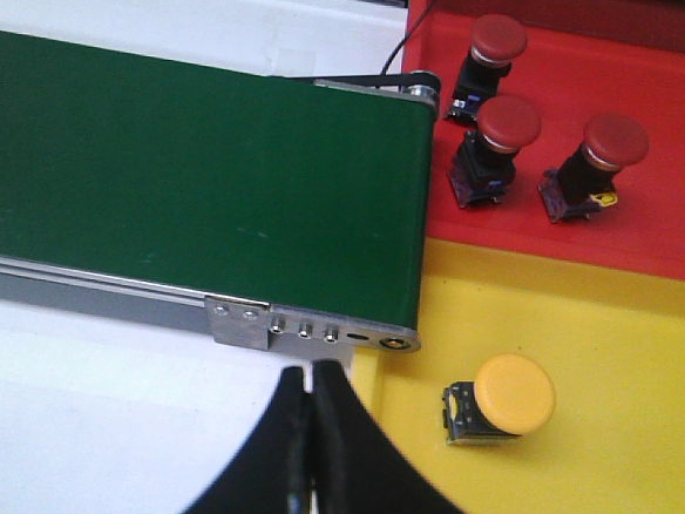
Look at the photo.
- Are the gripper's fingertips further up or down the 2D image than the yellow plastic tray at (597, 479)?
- up
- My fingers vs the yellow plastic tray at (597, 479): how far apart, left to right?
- right by 0.162 metres
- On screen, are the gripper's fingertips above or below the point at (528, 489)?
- above
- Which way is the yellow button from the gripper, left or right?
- right
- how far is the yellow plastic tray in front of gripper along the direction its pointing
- about 0.169 metres
